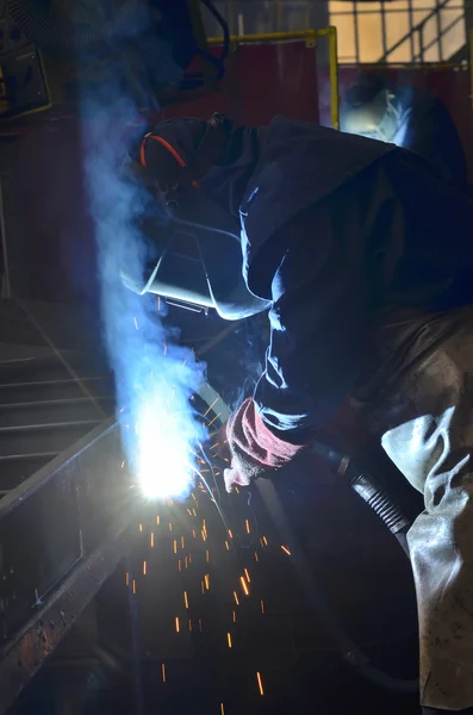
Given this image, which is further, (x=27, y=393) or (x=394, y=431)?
(x=27, y=393)

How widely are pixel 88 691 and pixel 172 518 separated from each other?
77 cm

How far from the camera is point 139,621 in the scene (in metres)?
2.71

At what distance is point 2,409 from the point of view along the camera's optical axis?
2.18m

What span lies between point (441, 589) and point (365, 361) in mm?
557

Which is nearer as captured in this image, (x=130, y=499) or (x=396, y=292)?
(x=396, y=292)

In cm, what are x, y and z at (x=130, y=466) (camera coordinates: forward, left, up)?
(201, 35, -36)

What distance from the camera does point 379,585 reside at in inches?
117

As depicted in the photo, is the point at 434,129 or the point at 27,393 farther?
the point at 434,129

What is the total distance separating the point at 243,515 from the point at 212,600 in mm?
398

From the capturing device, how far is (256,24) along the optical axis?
852 cm

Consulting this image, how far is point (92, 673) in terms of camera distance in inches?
93.0

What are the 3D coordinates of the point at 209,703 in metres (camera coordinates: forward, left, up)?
(2.49, 0.11, -1.43)

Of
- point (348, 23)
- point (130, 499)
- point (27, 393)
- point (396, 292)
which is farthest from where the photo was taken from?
point (348, 23)

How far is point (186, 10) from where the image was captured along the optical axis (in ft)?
8.03

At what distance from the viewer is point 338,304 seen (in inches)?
55.3

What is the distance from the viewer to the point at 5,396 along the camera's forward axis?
93.4 inches

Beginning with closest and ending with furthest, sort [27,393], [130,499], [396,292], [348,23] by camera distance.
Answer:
[396,292]
[130,499]
[27,393]
[348,23]

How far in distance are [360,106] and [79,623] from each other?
3.01 metres

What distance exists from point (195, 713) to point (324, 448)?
1.26 m

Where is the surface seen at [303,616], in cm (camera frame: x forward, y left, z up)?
(289, -32, -125)

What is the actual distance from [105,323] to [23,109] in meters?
1.05

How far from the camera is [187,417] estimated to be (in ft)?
7.08
